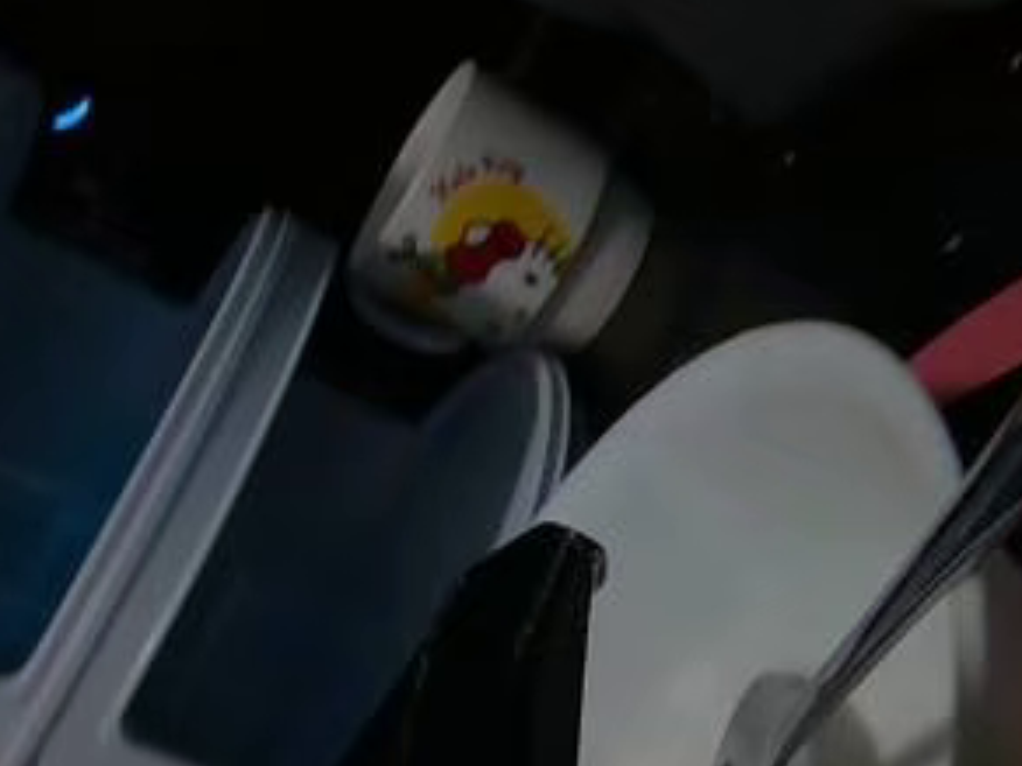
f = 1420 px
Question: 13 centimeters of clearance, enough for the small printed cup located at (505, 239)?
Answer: yes

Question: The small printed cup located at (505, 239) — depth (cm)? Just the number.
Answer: 46.3

